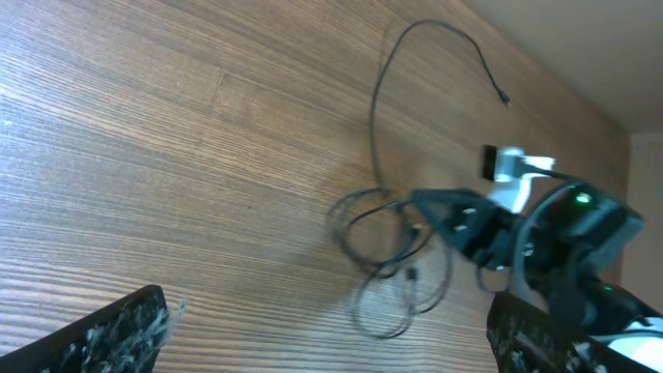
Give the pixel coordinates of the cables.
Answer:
(385, 224)

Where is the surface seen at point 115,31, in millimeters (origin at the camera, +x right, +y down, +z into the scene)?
(-201, -145, 309)

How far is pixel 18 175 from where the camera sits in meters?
0.27

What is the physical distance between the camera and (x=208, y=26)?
0.35 meters

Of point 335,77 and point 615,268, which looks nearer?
point 335,77

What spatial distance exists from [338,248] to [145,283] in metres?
0.21

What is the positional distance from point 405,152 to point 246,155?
225 mm

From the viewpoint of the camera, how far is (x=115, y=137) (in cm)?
30.5

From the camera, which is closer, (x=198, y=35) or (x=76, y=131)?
(x=76, y=131)

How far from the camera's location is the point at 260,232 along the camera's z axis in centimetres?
36.7

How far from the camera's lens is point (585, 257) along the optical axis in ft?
1.11

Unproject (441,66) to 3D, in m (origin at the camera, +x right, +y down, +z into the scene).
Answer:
(0.169, -0.186, 0.516)

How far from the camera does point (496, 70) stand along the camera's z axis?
583mm

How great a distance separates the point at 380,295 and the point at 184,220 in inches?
10.27

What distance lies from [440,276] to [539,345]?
1.465 ft

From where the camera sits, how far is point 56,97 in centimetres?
28.5

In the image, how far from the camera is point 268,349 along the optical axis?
365 mm
